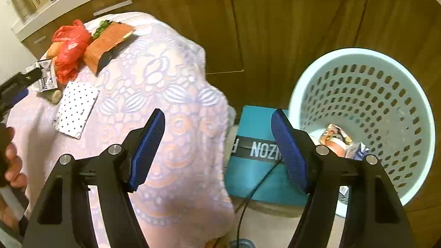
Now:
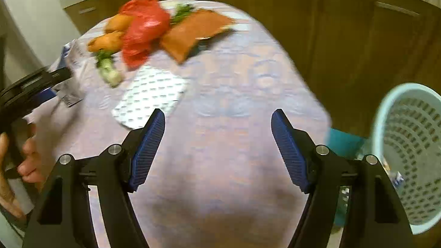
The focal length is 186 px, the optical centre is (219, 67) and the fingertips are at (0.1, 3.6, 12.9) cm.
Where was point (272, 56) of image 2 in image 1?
[164, 53]
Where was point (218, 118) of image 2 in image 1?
[116, 115]
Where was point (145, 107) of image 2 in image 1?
[70, 115]
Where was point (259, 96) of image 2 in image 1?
[148, 91]
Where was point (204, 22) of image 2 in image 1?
[109, 35]
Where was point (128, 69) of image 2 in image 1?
[64, 87]
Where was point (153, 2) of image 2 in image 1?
[78, 26]
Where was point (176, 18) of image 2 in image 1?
[94, 35]
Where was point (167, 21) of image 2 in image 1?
[87, 40]
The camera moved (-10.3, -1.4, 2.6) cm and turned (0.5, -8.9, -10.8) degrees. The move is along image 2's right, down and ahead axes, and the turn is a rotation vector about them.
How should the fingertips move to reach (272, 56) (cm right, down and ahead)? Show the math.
In image 1: (164, 53)
Lens distortion: small
Corrected for the turn = (164, 53) rotated by (-0.5, 8.9, 10.8) degrees = (197, 48)
Shift in x = 197 − 272 = -75 px
Pixels from centre = 197 − 219 = -22 px
Depth = (focal length × move right − pixels from centre × move ahead) / shift = (186 × (-10.3) − (-22) × 2.6) / (-75) = (-1915.8 − (-57.2)) / (-75) = -1858.6 / (-75) = 24.8 cm
Right of the camera = (x − centre x) × depth / focal length = (272 − 219) × 24.8 / 186 = 7.1 cm
Down from the camera = (y − centre y) × depth / focal length = (56 − 67) × 24.8 / 186 = -1.5 cm
From the fingertips = (right, down, depth) − fingertips = (7.1, -1.5, 24.8) − (0.1, 3.6, 12.9) = (7.0, -5.1, 11.9) cm
Between the fingers? no
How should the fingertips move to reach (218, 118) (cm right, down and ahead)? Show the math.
In image 1: (116, 115)
Lens distortion: too large to triangulate
Depth by eye ≈ 19.0 cm
Right of the camera ≈ -0.2 cm
Down from the camera ≈ 5.4 cm
From the fingertips = (right, down, depth) − fingertips = (-0.2, 5.4, 19.0) − (0.1, 3.6, 12.9) = (-0.3, 1.8, 6.1) cm
Between the fingers? no
